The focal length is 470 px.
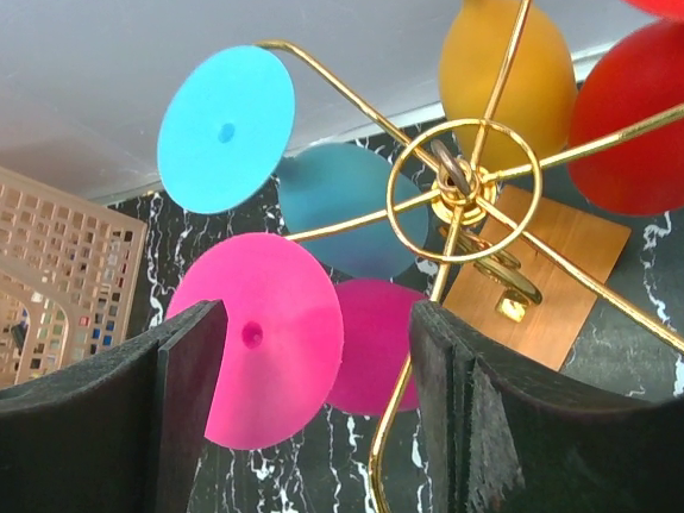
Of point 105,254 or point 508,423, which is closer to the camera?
point 508,423

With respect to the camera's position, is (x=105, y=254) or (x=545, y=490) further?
(x=105, y=254)

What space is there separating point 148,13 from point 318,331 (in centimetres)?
41.5

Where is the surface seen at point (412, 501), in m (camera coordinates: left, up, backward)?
(-0.068, -0.239, -0.454)

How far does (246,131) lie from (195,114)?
3.1 centimetres

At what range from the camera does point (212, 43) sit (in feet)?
1.547

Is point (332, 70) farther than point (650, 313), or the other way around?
point (332, 70)

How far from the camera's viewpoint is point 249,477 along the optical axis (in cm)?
53.2

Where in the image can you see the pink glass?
[277,346]

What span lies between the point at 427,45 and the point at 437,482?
460mm

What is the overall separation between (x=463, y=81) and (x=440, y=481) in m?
0.216

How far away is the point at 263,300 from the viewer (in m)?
0.167

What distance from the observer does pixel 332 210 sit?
0.851 feet

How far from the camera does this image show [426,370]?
0.126 metres

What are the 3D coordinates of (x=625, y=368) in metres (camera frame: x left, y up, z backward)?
(-0.248, -0.098, -0.407)

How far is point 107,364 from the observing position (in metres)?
0.088

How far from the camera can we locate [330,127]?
1.933 ft

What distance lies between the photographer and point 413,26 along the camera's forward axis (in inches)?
17.97
